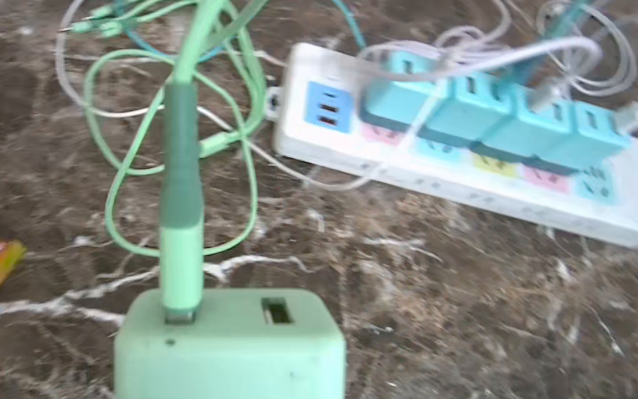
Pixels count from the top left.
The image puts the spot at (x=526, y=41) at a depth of 46 cm.
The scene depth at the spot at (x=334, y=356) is 7 cm.
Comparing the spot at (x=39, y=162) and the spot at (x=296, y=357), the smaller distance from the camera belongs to the spot at (x=296, y=357).
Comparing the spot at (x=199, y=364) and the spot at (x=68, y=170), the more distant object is the spot at (x=68, y=170).
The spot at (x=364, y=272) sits 31 cm from the camera.
